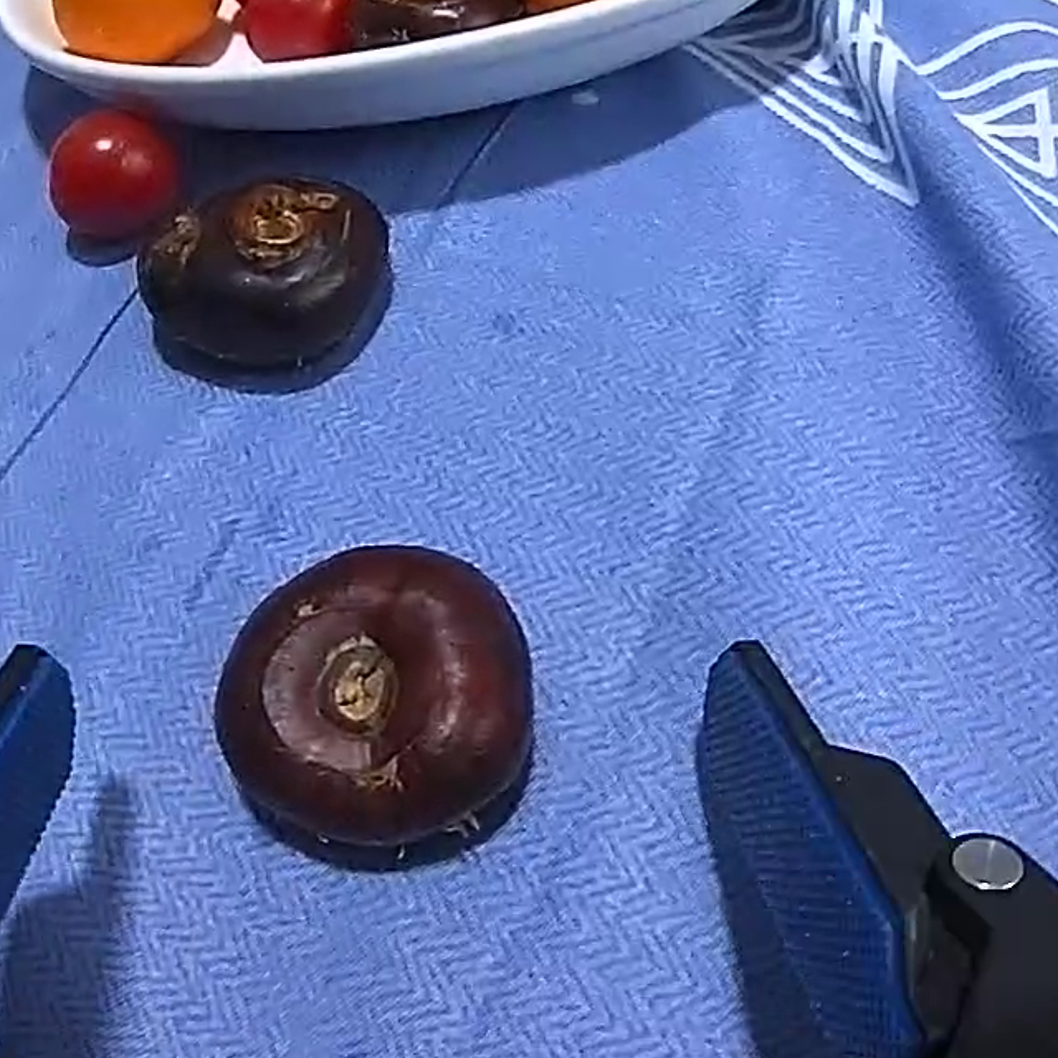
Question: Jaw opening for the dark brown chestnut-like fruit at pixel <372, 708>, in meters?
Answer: Probably around 0.041 meters.

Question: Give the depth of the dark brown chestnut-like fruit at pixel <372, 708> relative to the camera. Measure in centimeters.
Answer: About 12.5 centimeters from the camera.

